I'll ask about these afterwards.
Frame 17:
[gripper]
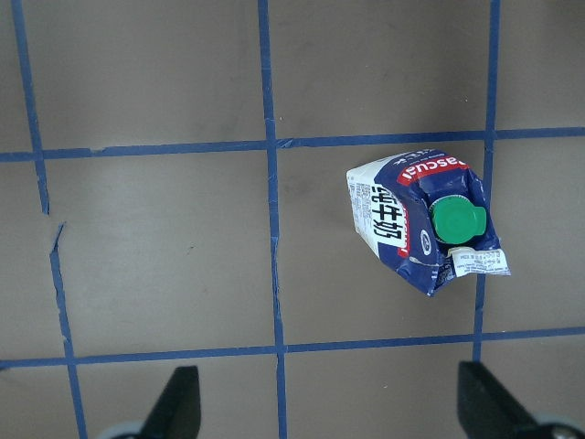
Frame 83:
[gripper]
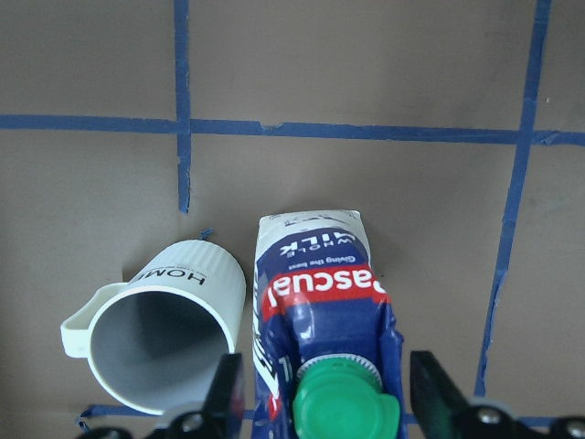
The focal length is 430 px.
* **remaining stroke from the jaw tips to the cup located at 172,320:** 168 mm
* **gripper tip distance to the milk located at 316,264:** 41 mm
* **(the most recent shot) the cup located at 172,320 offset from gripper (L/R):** left: 107 mm
